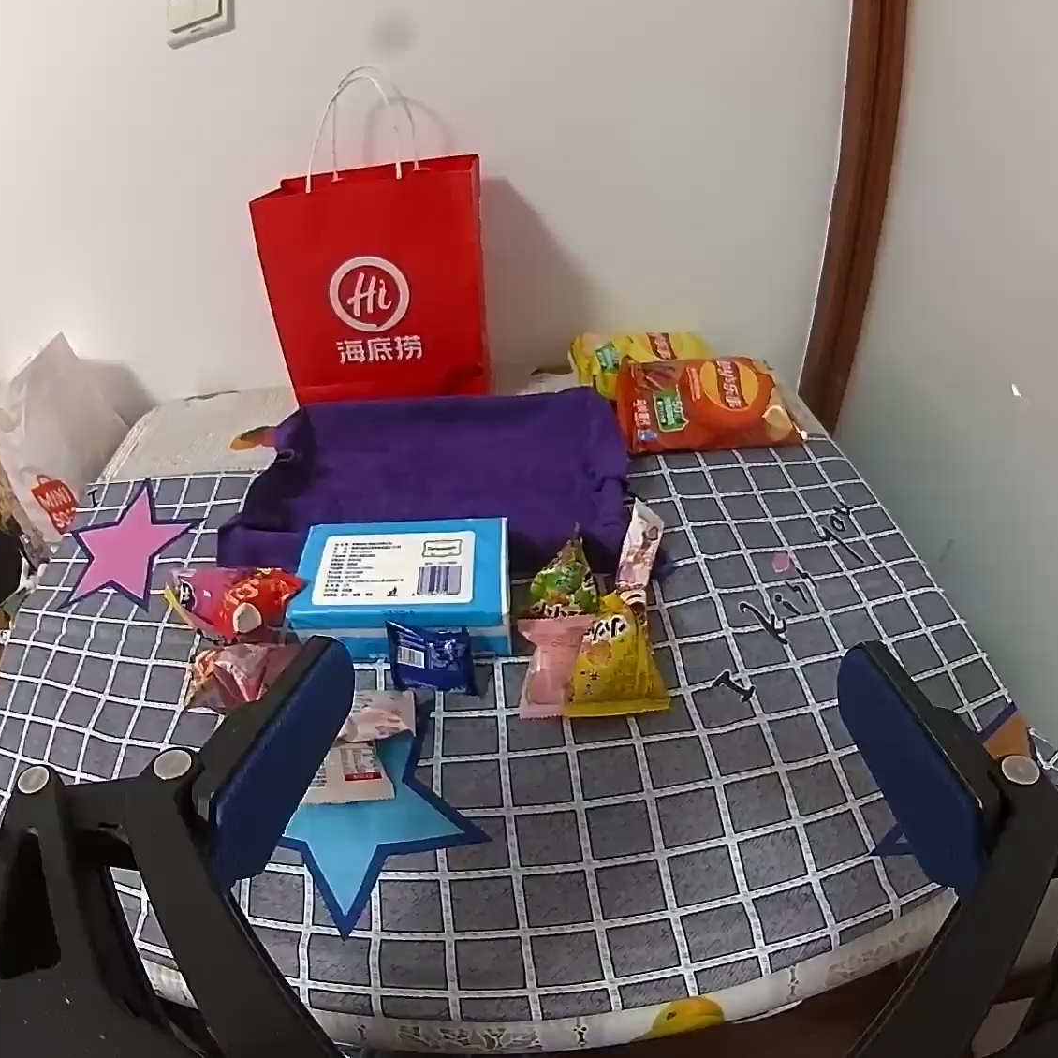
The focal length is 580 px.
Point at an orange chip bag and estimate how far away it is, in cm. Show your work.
Pixel: (717, 401)
Endpoints: (708, 358), (713, 448)
Apparent size = √((713 − 708)² + (448 − 358)²) = 90 px
Physical size ≈ 9.6 cm
Distance from the camera = focal length × physical size ÷ apparent size = 580 × 9.6 ÷ 90 = 61.9 cm
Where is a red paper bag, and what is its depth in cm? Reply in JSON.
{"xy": [369, 257], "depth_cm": 49.4}
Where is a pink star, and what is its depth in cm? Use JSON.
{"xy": [119, 549], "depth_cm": 42.9}
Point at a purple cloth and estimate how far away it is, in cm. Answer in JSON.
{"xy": [540, 463], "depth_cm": 55.6}
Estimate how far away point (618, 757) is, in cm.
32.8
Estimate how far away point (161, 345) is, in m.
0.598
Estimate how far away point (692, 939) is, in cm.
23.9
